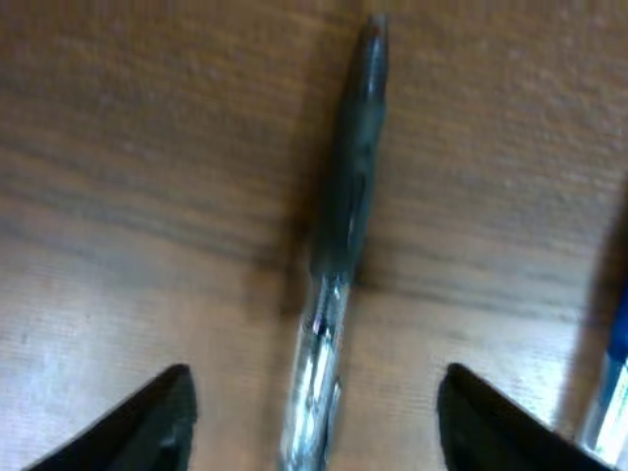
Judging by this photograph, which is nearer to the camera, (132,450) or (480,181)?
(132,450)

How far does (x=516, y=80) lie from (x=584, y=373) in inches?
3.33

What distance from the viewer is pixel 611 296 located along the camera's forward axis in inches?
4.41

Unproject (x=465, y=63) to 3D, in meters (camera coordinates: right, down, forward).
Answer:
(0.035, -0.039, 0.096)

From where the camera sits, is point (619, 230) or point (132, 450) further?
point (619, 230)

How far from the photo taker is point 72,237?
0.355 ft

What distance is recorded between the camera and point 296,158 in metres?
0.102

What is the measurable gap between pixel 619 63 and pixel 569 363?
0.261 ft

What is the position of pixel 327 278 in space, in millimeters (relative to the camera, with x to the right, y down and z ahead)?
(4, 11, 109)

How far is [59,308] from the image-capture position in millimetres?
114

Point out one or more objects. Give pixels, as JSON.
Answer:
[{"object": "clear pen", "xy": [336, 249]}]

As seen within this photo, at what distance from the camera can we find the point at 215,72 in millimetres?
97

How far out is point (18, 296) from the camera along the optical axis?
113 mm

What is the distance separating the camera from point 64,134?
10.1 cm

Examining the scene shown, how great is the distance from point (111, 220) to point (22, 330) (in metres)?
0.041

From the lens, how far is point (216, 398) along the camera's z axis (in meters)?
0.122

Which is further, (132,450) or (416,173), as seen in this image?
(416,173)

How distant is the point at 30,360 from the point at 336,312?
0.086 m
